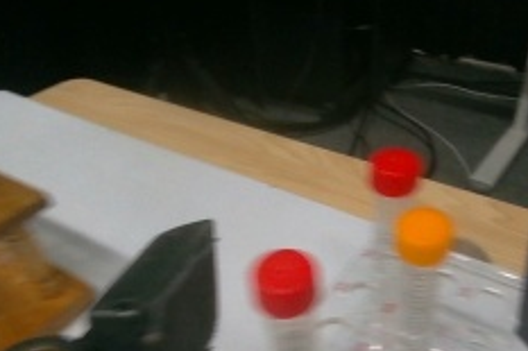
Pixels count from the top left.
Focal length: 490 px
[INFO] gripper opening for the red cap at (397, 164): 19 millimetres
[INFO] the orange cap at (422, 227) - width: 19 millimetres
